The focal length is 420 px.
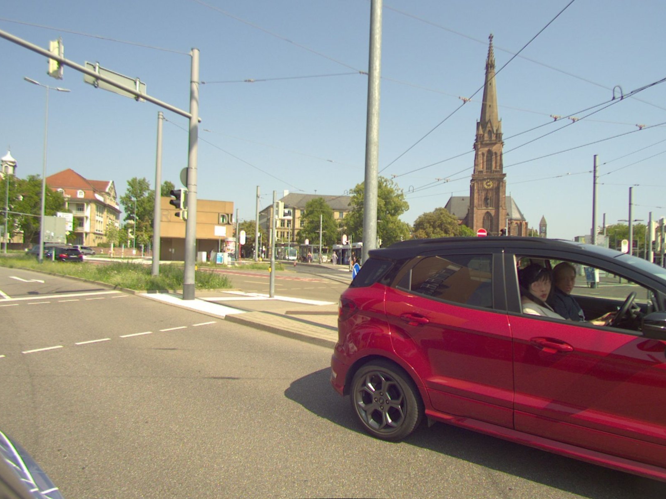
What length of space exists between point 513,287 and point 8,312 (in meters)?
11.1

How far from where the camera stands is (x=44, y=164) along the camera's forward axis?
2868 centimetres

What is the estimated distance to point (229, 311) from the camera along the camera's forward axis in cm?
1016

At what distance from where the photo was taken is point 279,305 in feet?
39.2

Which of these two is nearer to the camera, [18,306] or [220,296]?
[18,306]

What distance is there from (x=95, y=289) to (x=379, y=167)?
12914 millimetres

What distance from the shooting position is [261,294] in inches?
632

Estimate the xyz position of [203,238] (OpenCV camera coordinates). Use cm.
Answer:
(-1594, -133, 5170)

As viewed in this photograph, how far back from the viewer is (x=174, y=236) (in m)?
50.7

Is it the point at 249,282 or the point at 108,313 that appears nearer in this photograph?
the point at 108,313

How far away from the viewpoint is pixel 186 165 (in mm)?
12059

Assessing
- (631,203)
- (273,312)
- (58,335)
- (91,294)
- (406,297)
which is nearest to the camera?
(406,297)

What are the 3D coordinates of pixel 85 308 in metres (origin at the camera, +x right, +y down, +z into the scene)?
(-6.13, 1.43, 10.50)

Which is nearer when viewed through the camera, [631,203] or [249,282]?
[249,282]

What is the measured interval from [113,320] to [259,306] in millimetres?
3670

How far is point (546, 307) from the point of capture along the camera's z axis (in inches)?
149

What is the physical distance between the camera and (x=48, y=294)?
45.2 ft

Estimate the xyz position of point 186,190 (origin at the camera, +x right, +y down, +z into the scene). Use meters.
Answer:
(-4.27, -1.69, 12.27)

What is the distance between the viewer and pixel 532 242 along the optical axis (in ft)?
10.9

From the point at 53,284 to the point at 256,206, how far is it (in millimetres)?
20712

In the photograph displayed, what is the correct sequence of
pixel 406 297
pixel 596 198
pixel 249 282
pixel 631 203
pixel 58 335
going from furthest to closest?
pixel 631 203 > pixel 596 198 > pixel 249 282 > pixel 58 335 > pixel 406 297

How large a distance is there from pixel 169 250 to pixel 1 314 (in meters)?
46.4

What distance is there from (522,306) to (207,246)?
55.1 metres
